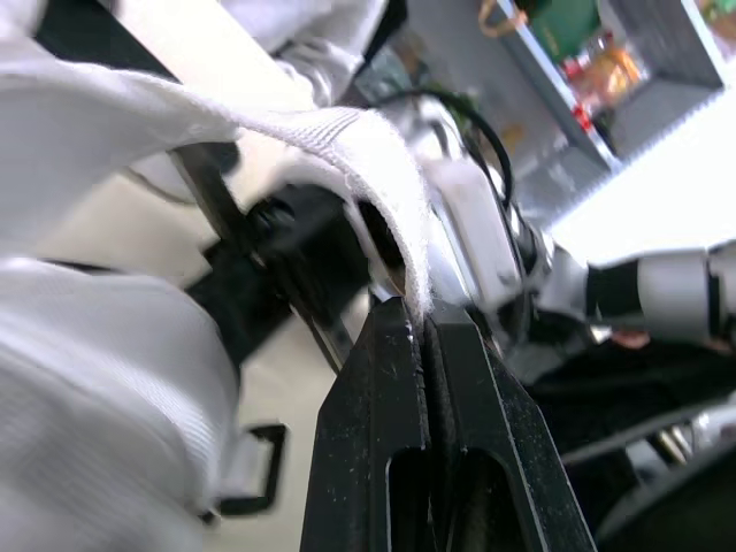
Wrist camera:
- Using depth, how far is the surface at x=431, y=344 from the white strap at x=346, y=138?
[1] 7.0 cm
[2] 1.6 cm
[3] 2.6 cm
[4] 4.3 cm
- [4] 4.3 cm
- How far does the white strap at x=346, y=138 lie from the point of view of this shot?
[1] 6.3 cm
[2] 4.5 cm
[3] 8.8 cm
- [3] 8.8 cm
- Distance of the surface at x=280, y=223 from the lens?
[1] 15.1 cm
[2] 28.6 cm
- [1] 15.1 cm
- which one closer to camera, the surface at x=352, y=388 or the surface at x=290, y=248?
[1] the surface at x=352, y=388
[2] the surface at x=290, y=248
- [1] the surface at x=352, y=388
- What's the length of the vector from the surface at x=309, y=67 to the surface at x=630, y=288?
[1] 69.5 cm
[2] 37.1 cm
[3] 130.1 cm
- [1] 69.5 cm
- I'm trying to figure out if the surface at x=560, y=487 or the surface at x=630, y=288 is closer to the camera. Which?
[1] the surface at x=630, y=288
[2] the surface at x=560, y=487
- [2] the surface at x=560, y=487
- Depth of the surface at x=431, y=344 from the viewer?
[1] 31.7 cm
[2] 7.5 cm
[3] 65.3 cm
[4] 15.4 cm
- [2] 7.5 cm
